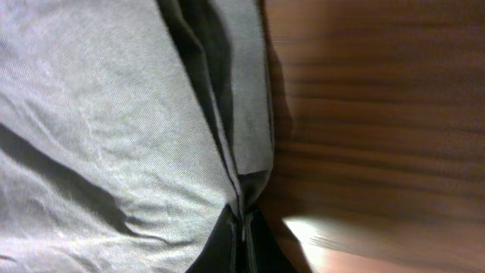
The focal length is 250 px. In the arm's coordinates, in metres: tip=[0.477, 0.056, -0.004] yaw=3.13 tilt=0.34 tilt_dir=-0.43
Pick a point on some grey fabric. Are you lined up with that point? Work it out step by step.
Grey fabric: at (242, 152)
Going straight down, the gripper lands at: (244, 217)
Offset right in the picture ≈ 0.000 m
Offset up in the picture ≈ 0.029 m
Picture right, in the arm's axes = (cos(yaw), sin(yaw)) = (cos(3.13), sin(3.13)) = (-1.000, 0.012)
Picture up, in the arm's axes = (-sin(yaw), cos(yaw)) = (-0.012, -1.000)
Move = offset right × picture right + offset up × picture up = 0.000 × (-1.000, 0.012) + 0.029 × (-0.012, -1.000) = (0.000, -0.029) m
New position = tip + move = (0.477, 0.056) + (0.000, -0.029) = (0.477, 0.027) m
Distance to move = √(0.000² + (-0.029)²) = 0.029 m
Lined up (within 0.02 m)? 0.029 ≥ 0.02, so no
